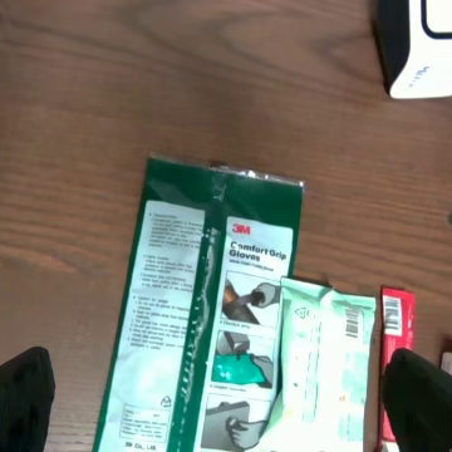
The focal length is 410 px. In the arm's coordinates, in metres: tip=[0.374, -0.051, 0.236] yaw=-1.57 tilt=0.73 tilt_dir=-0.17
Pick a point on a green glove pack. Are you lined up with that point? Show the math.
Green glove pack: pixel (212, 301)
Going straight down, the gripper lands at: (169, 345)
Error right in the image: about 0.033 m
Error up in the image: about 0.034 m
Image right, in the arm's axes = (cos(yaw), sin(yaw)) = (cos(-1.57), sin(-1.57)) = (0.001, -1.000)
Image up, in the arm's axes = (-sin(yaw), cos(yaw)) = (1.000, 0.001)
Move = error right * image right + error up * image up = 0.033 * (0.001, -1.000) + 0.034 * (1.000, 0.001) = (0.034, -0.033) m
New position = tip + move = (0.374, -0.051) + (0.034, -0.033) = (0.408, -0.084) m
Distance to move = sqrt(0.034^2 + (-0.033)^2) = 0.047 m
Lined up (within 0.02 m)? 0.047 >= 0.02, so no
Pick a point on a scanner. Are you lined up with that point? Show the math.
Scanner: pixel (438, 44)
Going straight down, the gripper lands at: (169, 345)
Error right in the image: about 0.223 m
Error up in the image: about 0.256 m
Image right, in the arm's axes = (cos(yaw), sin(yaw)) = (cos(-1.57), sin(-1.57)) = (0.001, -1.000)
Image up, in the arm's axes = (-sin(yaw), cos(yaw)) = (1.000, 0.001)
Move = error right * image right + error up * image up = 0.223 * (0.001, -1.000) + 0.256 * (1.000, 0.001) = (0.256, -0.223) m
New position = tip + move = (0.374, -0.051) + (0.256, -0.223) = (0.630, -0.274) m
Distance to move = sqrt(0.256^2 + (-0.223)^2) = 0.340 m
Lined up (within 0.02 m)? 0.340 >= 0.02, so no
